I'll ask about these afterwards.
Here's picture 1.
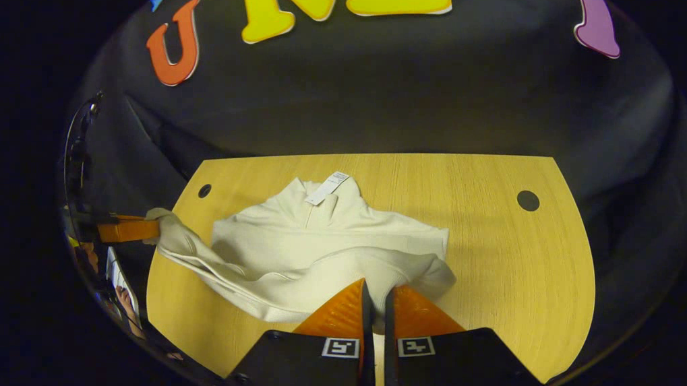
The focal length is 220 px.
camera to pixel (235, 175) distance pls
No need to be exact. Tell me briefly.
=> Roughly 0.59 metres.
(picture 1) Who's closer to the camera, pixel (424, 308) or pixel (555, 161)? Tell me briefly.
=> Pixel (424, 308), by the look of it.
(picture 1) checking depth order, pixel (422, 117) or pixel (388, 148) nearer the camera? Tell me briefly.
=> Going with pixel (422, 117).
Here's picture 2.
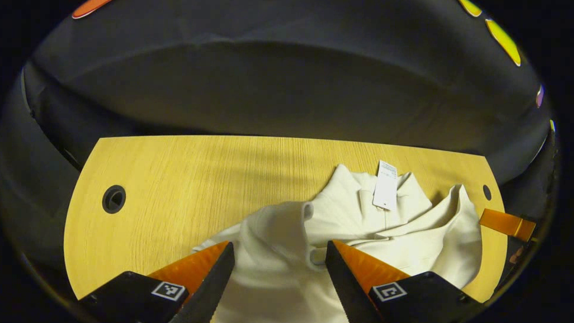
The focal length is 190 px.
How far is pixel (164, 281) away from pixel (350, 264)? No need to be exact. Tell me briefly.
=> About 0.11 metres, straight-line.
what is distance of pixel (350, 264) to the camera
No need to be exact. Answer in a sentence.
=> Its depth is about 0.10 metres.
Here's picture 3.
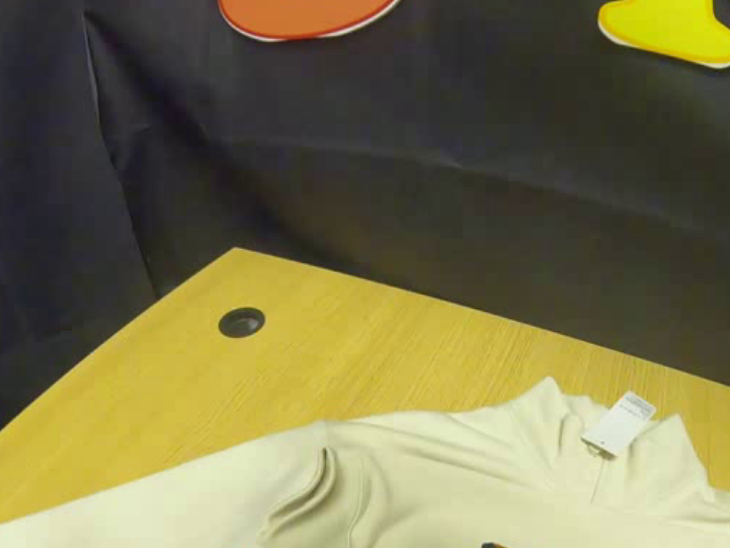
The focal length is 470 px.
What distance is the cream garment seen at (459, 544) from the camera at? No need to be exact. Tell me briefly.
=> Somewhere near 0.25 metres.
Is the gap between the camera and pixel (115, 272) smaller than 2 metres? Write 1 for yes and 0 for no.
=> 1
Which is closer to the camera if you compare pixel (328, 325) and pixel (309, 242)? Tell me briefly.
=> Looks like pixel (328, 325).
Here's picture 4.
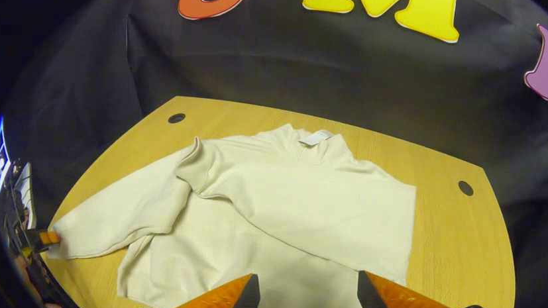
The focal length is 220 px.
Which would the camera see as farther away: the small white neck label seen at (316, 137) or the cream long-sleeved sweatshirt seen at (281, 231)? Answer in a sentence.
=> The small white neck label is the more distant one.
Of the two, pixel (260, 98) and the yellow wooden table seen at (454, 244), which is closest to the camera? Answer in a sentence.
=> The yellow wooden table seen at (454, 244) is nearer.
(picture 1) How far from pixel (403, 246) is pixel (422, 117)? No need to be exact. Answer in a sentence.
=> It's about 0.28 metres.
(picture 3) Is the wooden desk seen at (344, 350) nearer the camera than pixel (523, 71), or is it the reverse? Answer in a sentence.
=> Pixel (523, 71) is nearer the lens.
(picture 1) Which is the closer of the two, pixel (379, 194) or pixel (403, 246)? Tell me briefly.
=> Pixel (403, 246).
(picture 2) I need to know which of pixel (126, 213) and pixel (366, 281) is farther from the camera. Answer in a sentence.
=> Pixel (126, 213) is further away.
